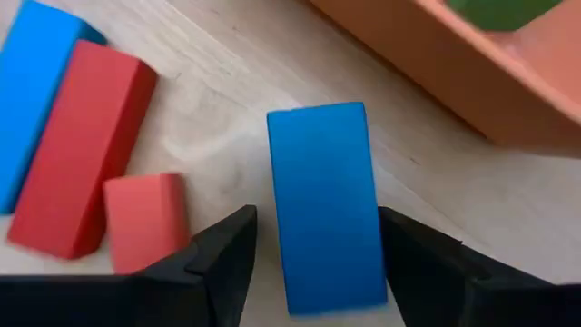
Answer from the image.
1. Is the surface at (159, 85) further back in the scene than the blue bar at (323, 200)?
Yes
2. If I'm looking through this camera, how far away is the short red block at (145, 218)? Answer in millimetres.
Maybe 108 millimetres.
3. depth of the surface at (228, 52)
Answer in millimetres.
About 124 millimetres from the camera.
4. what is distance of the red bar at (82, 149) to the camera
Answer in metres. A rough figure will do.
0.11 metres from the camera.
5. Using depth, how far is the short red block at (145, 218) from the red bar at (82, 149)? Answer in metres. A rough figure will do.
0.03 metres or so.
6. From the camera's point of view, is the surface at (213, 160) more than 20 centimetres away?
No
